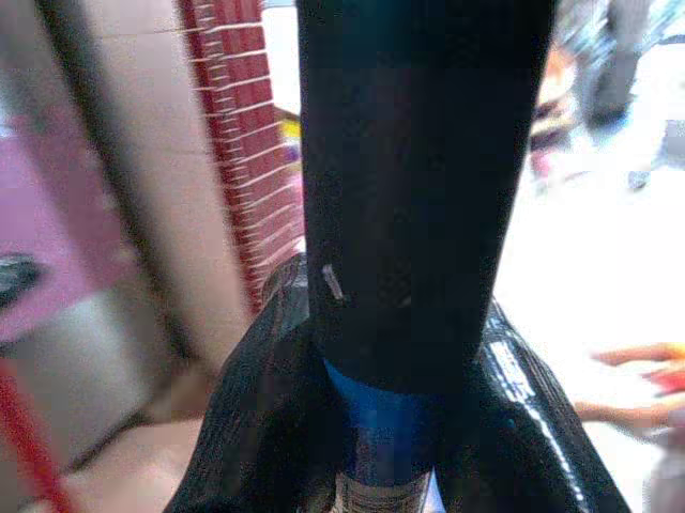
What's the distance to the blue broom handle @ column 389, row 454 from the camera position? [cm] Approximately 6.6 cm
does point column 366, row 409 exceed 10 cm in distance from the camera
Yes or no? No
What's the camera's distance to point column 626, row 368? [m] Approximately 1.112 m
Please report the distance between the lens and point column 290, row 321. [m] Approximately 0.065 m
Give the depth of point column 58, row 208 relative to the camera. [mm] Approximately 865 mm
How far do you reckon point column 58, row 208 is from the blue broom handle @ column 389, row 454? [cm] Approximately 99.0 cm
